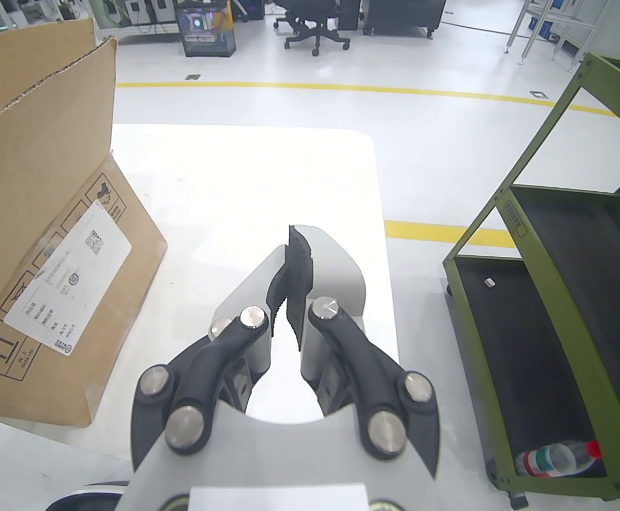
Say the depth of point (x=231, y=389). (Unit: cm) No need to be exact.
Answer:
approx. 8cm
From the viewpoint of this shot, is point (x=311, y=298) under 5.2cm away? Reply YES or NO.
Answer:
NO
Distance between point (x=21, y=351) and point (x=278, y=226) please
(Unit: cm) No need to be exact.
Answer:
approx. 31cm
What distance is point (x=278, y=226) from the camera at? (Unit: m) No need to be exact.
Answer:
approx. 0.41m
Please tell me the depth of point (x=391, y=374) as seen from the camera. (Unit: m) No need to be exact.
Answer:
approx. 0.08m
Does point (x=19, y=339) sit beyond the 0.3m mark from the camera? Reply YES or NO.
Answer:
NO
